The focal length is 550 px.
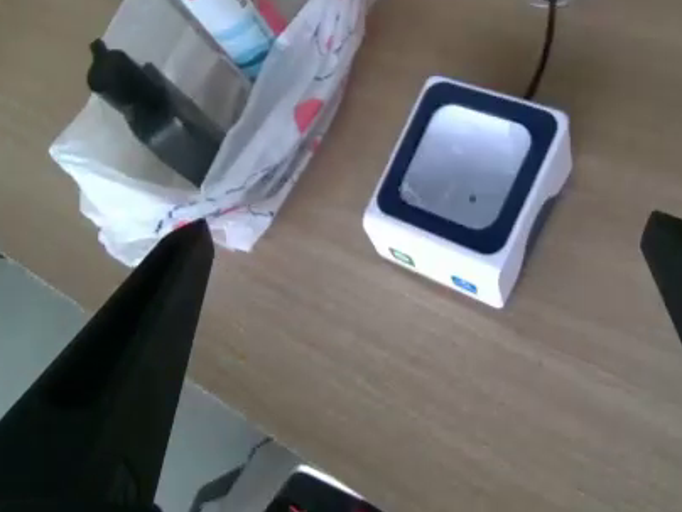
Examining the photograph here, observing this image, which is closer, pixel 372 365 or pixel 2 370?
pixel 372 365

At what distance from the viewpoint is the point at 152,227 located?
1.341ft

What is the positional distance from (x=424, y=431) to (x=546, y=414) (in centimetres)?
7.4

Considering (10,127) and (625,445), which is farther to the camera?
(10,127)

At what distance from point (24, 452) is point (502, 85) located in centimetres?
40.5

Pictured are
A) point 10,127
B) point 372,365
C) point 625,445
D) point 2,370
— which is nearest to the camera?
point 625,445

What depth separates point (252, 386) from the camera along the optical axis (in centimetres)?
39.3

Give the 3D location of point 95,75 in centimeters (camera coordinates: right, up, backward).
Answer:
(-14.9, 11.1, -35.3)

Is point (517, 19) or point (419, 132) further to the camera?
point (517, 19)

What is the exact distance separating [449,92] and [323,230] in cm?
13.8

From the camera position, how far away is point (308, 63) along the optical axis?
15.55 inches

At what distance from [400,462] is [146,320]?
283 millimetres

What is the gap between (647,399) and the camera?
30.6cm

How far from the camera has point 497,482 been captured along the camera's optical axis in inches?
12.52

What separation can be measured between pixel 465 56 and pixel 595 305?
220 millimetres

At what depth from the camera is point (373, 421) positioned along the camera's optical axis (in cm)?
35.6

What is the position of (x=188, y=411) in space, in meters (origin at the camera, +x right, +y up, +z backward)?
(-0.321, -0.331, -1.204)

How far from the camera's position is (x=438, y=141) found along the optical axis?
0.337 metres

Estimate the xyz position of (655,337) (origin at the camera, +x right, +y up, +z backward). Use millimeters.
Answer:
(188, -48, -316)

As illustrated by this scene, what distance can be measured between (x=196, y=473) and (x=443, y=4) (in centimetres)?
103.1

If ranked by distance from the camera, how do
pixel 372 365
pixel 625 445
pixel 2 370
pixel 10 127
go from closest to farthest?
pixel 625 445, pixel 372 365, pixel 10 127, pixel 2 370

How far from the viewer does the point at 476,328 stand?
1.161ft

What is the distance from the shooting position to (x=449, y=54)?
0.439 metres
